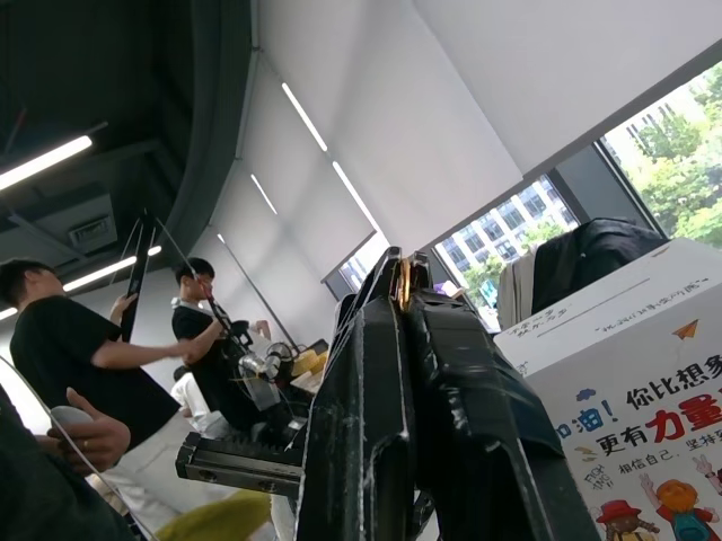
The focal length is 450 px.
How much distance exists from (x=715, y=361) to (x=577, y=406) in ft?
0.25

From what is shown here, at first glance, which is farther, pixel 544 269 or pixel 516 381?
pixel 544 269

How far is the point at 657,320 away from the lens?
0.812ft

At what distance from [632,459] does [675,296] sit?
10.0 cm

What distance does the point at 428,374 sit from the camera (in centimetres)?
6.5

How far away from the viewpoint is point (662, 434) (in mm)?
255

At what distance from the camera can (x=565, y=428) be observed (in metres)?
0.28

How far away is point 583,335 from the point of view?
28.1 cm

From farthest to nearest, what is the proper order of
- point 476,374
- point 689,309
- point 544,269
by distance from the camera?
1. point 544,269
2. point 689,309
3. point 476,374

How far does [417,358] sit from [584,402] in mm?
248

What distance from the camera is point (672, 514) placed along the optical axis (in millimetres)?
257

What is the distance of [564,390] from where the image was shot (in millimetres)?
274

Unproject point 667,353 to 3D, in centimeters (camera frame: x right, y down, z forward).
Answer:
(17.6, 4.5, 24.8)

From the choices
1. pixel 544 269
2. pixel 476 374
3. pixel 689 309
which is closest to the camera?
pixel 476 374

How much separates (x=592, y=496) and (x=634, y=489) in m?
0.02

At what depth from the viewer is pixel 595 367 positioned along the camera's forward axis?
0.870 ft

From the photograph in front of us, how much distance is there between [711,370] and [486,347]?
0.813 feet

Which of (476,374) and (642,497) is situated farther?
(642,497)

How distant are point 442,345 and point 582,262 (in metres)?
0.91

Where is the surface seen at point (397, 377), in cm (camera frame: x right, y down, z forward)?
(0.6, 1.5, 6.3)

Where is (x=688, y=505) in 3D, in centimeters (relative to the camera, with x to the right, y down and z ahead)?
(19.1, 13.3, 25.3)

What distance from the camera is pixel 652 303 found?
0.26m

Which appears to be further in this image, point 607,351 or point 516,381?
point 607,351
